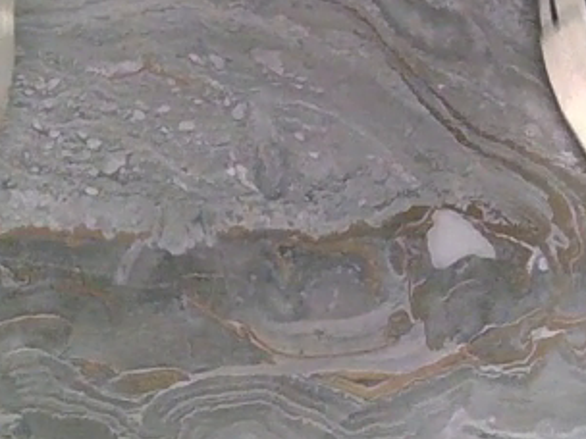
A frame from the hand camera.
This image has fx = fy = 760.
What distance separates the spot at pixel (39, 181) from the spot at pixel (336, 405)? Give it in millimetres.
91
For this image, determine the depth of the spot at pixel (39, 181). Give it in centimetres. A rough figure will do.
19
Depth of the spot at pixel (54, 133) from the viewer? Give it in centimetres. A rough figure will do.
20
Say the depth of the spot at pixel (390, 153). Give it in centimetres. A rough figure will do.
22
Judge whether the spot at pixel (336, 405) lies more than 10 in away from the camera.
No
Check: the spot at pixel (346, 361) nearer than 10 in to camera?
Yes
